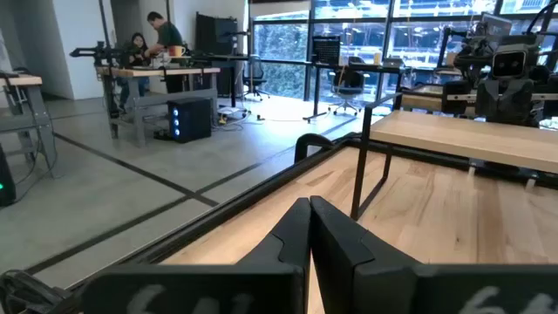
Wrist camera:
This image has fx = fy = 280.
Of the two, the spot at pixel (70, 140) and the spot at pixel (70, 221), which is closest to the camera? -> The spot at pixel (70, 221)
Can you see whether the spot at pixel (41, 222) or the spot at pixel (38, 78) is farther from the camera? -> The spot at pixel (38, 78)
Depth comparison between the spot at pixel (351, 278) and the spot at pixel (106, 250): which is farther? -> The spot at pixel (106, 250)
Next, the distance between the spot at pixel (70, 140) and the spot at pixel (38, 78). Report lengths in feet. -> 4.6 feet
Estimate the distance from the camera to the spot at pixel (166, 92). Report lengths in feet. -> 11.3 feet
